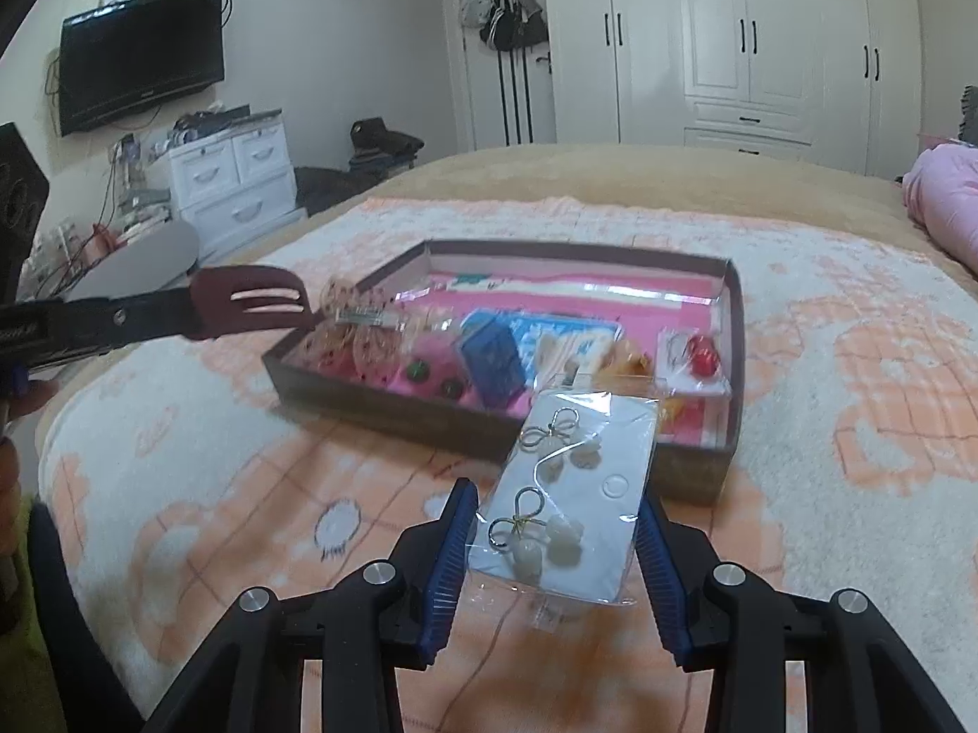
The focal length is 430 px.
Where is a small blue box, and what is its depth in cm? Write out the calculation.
Pixel: (489, 352)
Opposite edges: (478, 325), (510, 400)
Apparent size = √((510 - 478)² + (400 - 325)²) = 82 px
Real size ≈ 4.7 cm
Distance from the camera = focal length · real size / apparent size = 430 · 4.7 / 82 = 24.6 cm
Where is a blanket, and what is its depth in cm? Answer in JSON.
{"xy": [911, 454], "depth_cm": 18.6}
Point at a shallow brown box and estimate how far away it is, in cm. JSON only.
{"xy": [684, 473], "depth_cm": 17.9}
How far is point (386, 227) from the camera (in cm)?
60.5
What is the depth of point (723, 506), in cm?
18.4
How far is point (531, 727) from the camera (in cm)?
10.9
